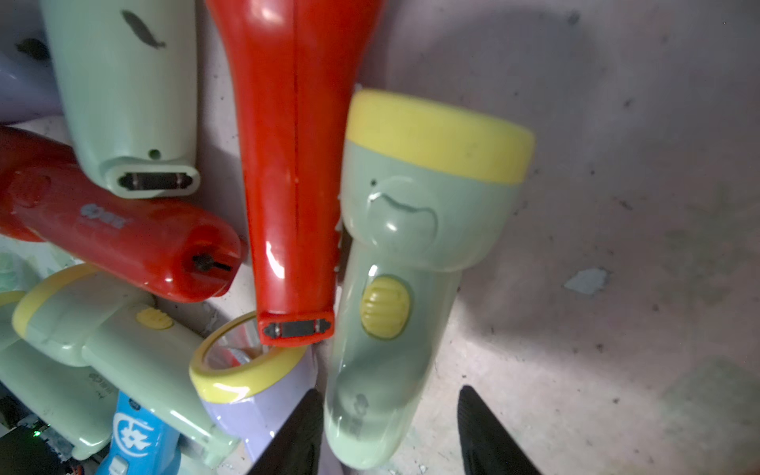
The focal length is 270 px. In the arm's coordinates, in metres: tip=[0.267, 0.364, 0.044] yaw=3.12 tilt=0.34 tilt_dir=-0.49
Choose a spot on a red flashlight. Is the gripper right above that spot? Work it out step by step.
Red flashlight: at (296, 165)
Where the gripper would land: (385, 398)
Error right in the image ≈ -0.023 m
Error up in the image ≈ 0.075 m
Image right, in the arm's axes = (cos(yaw), sin(yaw)) = (cos(3.12), sin(3.12)) = (-1.000, 0.022)
Image up, in the arm's axes = (-sin(yaw), cos(yaw)) = (-0.022, -1.000)
Move = error right * image right + error up * image up = -0.023 * (-1.000, 0.022) + 0.075 * (-0.022, -1.000) = (0.021, -0.076) m
Goal = tip + move = (0.267, 0.364) + (0.021, -0.076) = (0.288, 0.288) m
Distance to move = sqrt(0.021^2 + (-0.076)^2) = 0.079 m
Lined up (within 0.02 m)? 0.079 >= 0.02, so no
